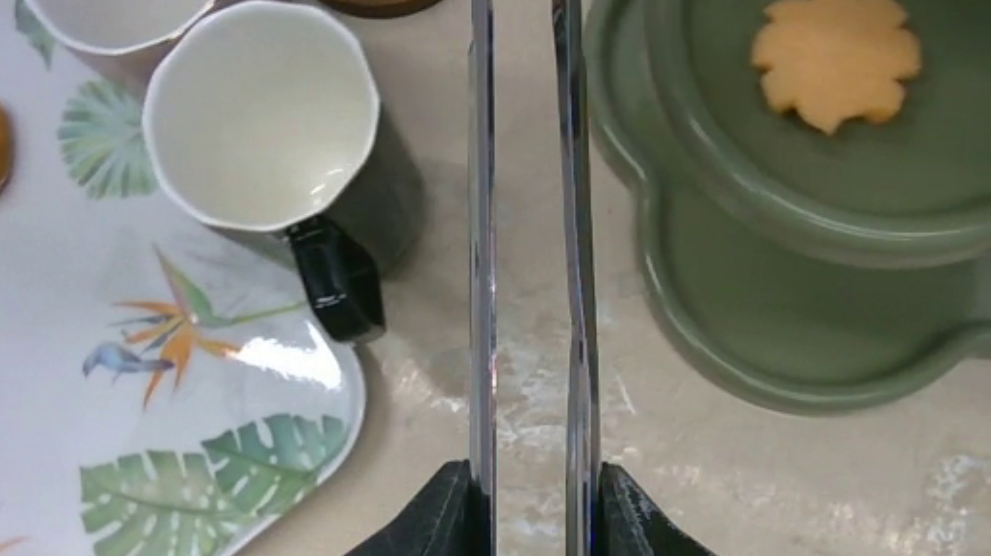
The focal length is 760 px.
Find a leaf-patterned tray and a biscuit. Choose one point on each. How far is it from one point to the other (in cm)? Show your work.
Leaf-patterned tray: pixel (133, 393), depth ~ 35.7 cm
Biscuit: pixel (834, 52), depth ~ 20.8 cm
Difference across the image ~ 29.1 cm
Depth difference = 35.7 - 20.8 = 14.9 cm
Distance = sqrt(difference across the image**2 + depth difference**2) = sqrt(29.1**2 + 14.9**2) = 32.7 cm
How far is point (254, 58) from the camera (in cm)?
26.9
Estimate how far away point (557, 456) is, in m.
0.344
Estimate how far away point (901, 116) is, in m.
0.214
